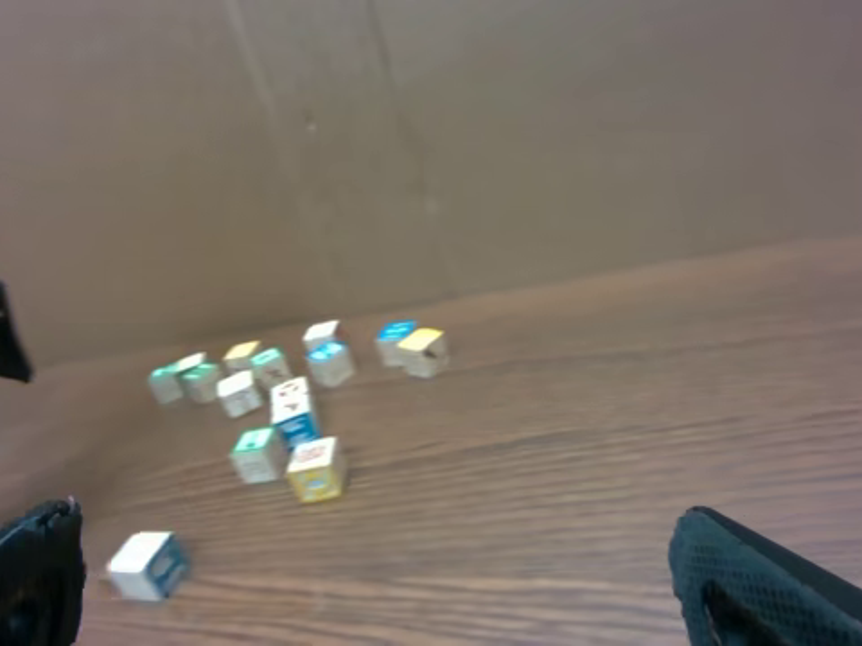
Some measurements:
Query: Is the width of the block at (149, 562) under 2.5 inches? Yes or no?
Result: Yes.
Query: From the camera's viewpoint, does the yellow cube at (237, 359) sit closer or farther than the block at (149, 562)?
Result: Farther.
Query: Would the block at (149, 562) need to be nudged right or left to be horizontally centred in the image?
Result: Right.
Query: Relative to the photo, should the block at (149, 562) be pushed down or up so it arrives at the yellow cube at (237, 359)?
Result: Up.
